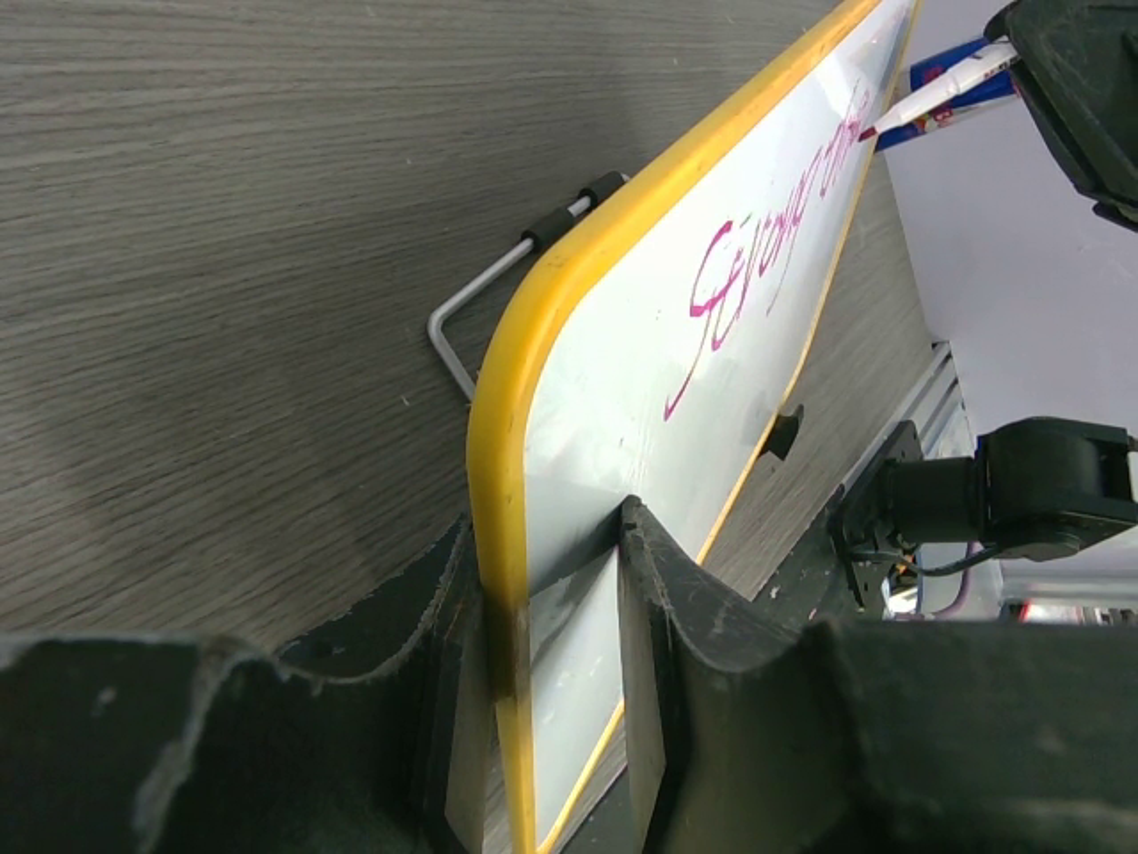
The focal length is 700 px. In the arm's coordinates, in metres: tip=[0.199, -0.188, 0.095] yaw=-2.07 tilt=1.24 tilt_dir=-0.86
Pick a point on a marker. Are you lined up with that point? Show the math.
Marker: at (989, 61)
Going straight down, the gripper lands at: (348, 534)
Gap right in the image ≈ 0.153 m
Gap up in the image ≈ 0.167 m
Image right, in the arm's axes = (cos(yaw), sin(yaw)) = (cos(-2.07), sin(-2.07)) = (-0.479, -0.878)
Image up, in the arm's axes = (-sin(yaw), cos(yaw)) = (0.878, -0.479)
Move = gap right × image right + gap up × image up = 0.153 × (-0.479, -0.878) + 0.167 × (0.878, -0.479) = (0.073, -0.214) m
Target = tip + move = (0.199, -0.188) + (0.073, -0.214) = (0.272, -0.402) m
Distance to move = √(0.073² + (-0.214)²) = 0.226 m
Lined up (within 0.02 m)? 0.226 ≥ 0.02, so no
